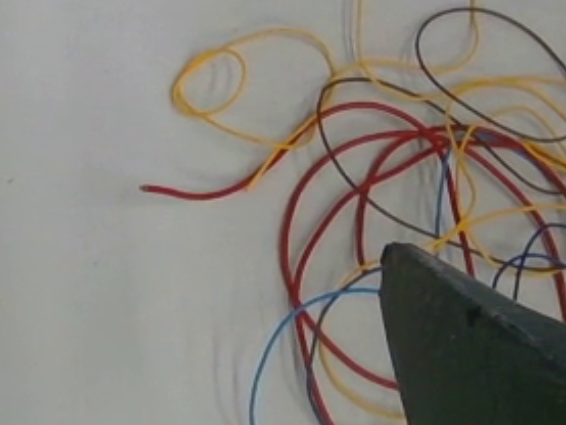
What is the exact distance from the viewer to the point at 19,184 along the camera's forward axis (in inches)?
14.16

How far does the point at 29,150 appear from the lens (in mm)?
364

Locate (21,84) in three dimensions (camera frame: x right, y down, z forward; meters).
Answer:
(-0.126, -0.062, 0.369)

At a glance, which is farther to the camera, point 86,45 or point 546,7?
point 546,7

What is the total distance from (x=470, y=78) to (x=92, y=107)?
20.9cm

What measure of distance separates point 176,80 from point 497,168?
0.177 m

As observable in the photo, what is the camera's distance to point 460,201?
0.435 metres

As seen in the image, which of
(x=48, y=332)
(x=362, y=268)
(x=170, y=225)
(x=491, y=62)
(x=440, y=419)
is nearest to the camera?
(x=440, y=419)

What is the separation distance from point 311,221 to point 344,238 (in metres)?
0.018

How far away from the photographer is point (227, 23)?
412 millimetres

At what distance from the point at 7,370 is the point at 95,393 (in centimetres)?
4.0

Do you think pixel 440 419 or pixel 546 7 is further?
pixel 546 7

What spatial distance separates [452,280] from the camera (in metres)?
0.127

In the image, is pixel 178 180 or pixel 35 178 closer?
pixel 35 178

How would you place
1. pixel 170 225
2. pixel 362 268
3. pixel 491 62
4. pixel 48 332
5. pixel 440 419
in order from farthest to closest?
pixel 491 62 > pixel 362 268 > pixel 170 225 > pixel 48 332 > pixel 440 419

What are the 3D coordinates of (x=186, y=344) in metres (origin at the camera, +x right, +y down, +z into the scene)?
(-0.045, 0.061, 0.372)

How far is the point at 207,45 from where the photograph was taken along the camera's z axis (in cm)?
40.6

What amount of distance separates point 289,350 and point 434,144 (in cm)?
13.3

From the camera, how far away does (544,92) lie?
0.468 m

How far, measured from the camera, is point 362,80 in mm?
431

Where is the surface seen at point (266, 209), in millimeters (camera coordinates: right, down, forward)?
(-9, -2, 399)

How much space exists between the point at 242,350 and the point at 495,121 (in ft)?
0.567

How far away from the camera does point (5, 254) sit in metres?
0.351
